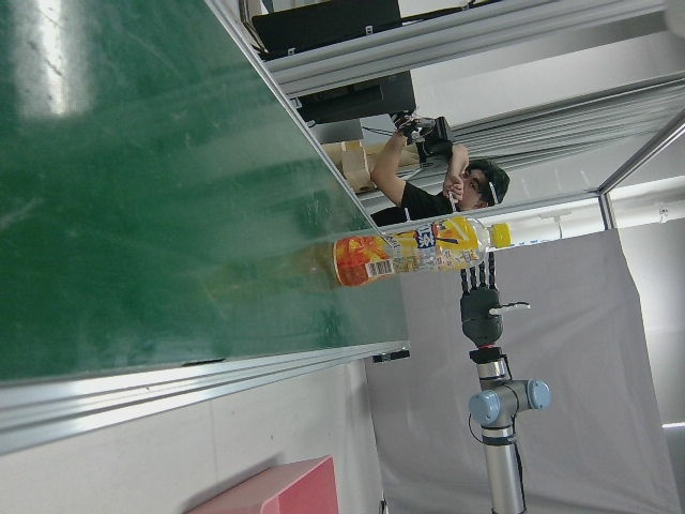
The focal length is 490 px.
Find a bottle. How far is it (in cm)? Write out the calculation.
Pixel: (375, 262)
Edge pixels: (418, 226), (425, 270)
Size in pixels = √((425 − 418)² + (270 − 226)²) = 45 px
Real size ≈ 6.0 cm
Depth = focal length × real size / size in pixels = 490 × 6.0 / 45 = 65.3 cm
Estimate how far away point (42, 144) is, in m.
0.16
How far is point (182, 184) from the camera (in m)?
0.25
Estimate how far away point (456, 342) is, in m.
1.71
